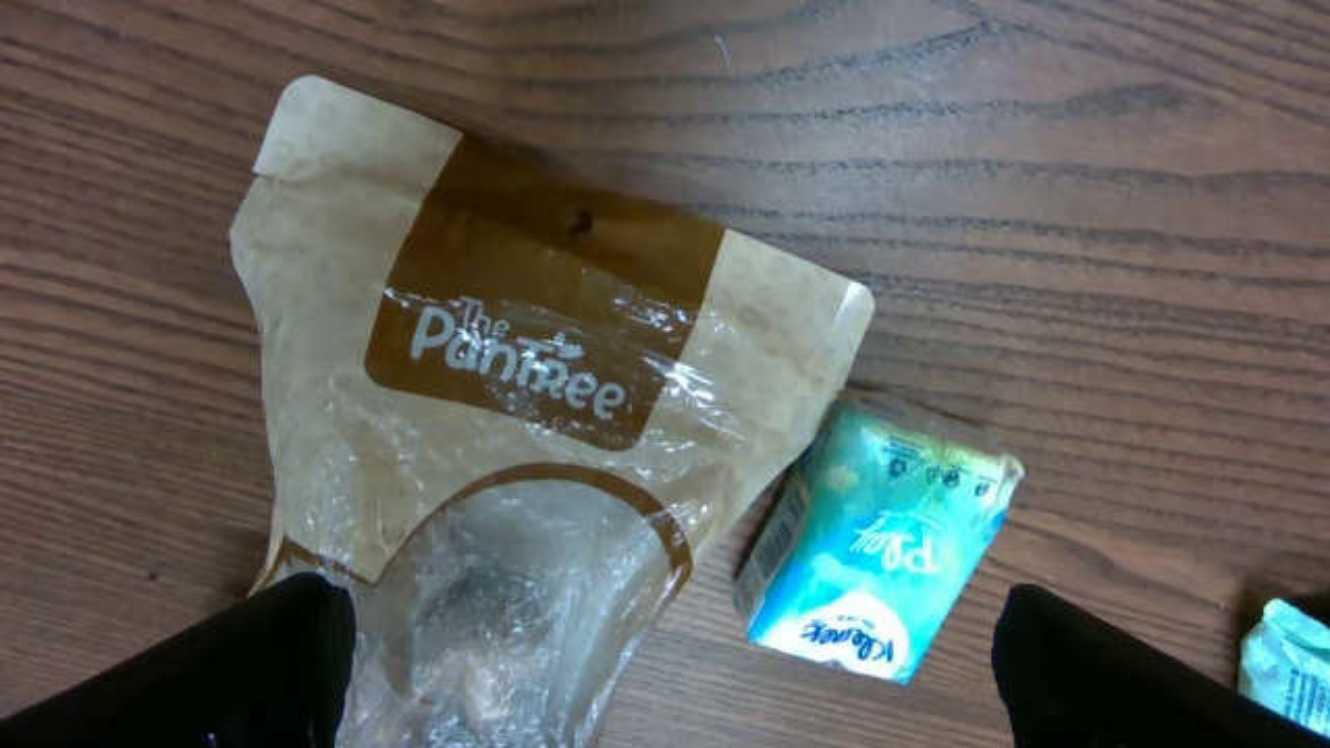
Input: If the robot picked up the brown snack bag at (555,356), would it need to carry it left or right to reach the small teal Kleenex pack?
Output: Right
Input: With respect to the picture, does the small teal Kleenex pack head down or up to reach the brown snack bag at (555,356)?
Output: Up
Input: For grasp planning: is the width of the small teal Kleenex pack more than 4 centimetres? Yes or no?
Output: Yes
